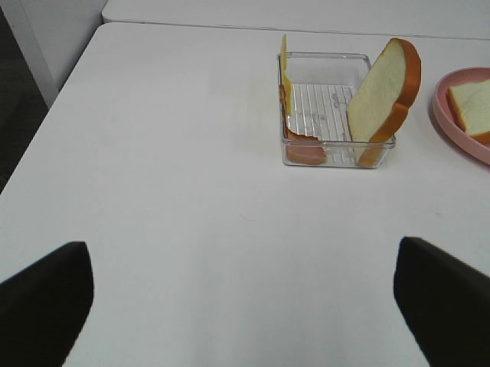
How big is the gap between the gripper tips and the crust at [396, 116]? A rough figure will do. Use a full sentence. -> From the fingertips, the distance to the crust at [396, 116] comes to 35 centimeters.
